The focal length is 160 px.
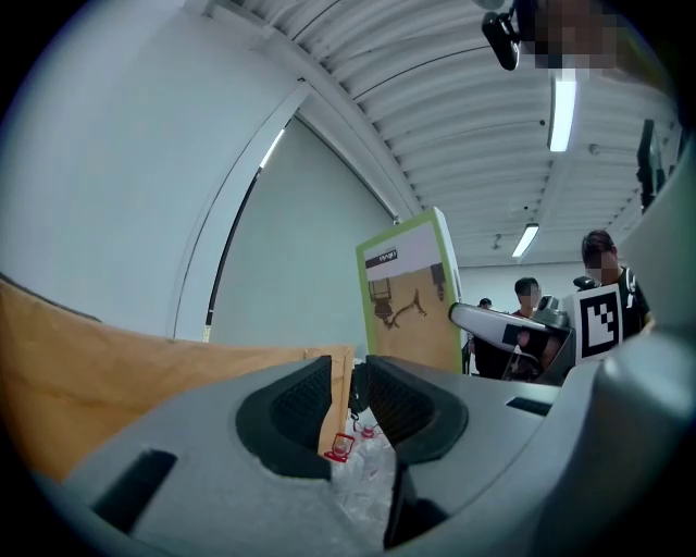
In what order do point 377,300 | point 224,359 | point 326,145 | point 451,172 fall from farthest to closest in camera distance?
point 451,172
point 326,145
point 224,359
point 377,300

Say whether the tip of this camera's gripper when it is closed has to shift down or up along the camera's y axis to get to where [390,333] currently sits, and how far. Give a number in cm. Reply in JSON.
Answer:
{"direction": "down", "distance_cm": 3.4}

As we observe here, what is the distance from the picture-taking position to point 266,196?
804 mm

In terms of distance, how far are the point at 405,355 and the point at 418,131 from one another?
1.95 m

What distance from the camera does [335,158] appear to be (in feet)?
4.27

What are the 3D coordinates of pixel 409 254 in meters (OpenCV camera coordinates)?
(0.084, -0.031, 0.219)

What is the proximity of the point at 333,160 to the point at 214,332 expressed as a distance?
1.51 m

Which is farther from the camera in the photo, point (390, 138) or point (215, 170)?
point (390, 138)

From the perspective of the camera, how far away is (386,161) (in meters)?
1.54

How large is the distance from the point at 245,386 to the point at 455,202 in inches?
111.53

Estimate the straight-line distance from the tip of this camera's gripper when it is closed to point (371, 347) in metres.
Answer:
0.17

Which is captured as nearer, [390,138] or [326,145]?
[326,145]

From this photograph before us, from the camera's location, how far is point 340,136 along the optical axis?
119.3 cm

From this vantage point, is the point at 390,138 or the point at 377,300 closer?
the point at 377,300

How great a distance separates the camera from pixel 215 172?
48.6 cm

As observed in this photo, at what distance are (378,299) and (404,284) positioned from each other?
2.09 inches

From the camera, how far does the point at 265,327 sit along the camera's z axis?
30.57 inches

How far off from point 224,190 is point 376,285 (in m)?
0.70

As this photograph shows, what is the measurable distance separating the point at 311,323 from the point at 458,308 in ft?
3.24

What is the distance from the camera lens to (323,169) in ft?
3.86

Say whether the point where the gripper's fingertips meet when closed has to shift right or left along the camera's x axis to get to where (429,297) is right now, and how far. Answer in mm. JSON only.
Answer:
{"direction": "right", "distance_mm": 95}

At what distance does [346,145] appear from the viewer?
1.27 meters

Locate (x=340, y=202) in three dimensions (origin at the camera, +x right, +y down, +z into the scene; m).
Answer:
(-0.067, -0.628, 1.330)

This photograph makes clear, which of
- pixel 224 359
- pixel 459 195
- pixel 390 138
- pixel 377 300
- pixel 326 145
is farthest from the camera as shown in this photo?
pixel 459 195

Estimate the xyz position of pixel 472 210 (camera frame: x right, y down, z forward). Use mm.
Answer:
(1929, -1031, 2113)

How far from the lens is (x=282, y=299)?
86.9 centimetres

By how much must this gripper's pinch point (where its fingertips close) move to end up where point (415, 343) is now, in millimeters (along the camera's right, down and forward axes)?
(85, 39, 99)
